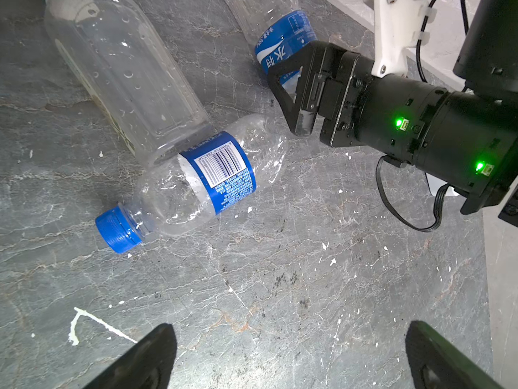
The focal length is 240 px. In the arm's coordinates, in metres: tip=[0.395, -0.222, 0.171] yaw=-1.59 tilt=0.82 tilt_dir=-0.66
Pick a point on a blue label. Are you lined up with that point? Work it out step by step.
Blue label: pixel (219, 161)
Where the gripper would land if lowered vertically: (199, 285)
Offset right in the picture ≈ -0.004 m
Offset up in the picture ≈ 0.096 m
Picture right, in the arm's axes = (cos(yaw), sin(yaw)) = (cos(-1.59), sin(-1.59)) = (-0.019, -1.000)
Picture up, in the arm's axes = (-sin(yaw), cos(yaw)) = (1.000, -0.019)
Move = offset right × picture right + offset up × picture up = -0.004 × (-0.019, -1.000) + 0.096 × (1.000, -0.019) = (0.096, 0.002) m
Goal = tip + move = (0.395, -0.222) + (0.096, 0.002) = (0.491, -0.220) m
Distance to move = √(0.096² + 0.002²) = 0.096 m
Lined up (within 0.02 m)? 0.096 ≥ 0.02, so no
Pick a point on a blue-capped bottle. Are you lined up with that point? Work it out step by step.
Blue-capped bottle: pixel (189, 188)
Where the gripper would land if lowered vertically: (199, 285)
Offset right in the picture ≈ -0.023 m
Offset up in the picture ≈ 0.075 m
Picture right, in the arm's axes = (cos(yaw), sin(yaw)) = (cos(-1.59), sin(-1.59)) = (-0.019, -1.000)
Picture up, in the arm's axes = (-sin(yaw), cos(yaw)) = (1.000, -0.019)
Move = offset right × picture right + offset up × picture up = -0.023 × (-0.019, -1.000) + 0.075 × (1.000, -0.019) = (0.075, 0.022) m
Goal = tip + move = (0.395, -0.222) + (0.075, 0.022) = (0.470, -0.200) m
Distance to move = √(0.075² + 0.022²) = 0.078 m
Lined up (within 0.02 m)? 0.078 ≥ 0.02, so no
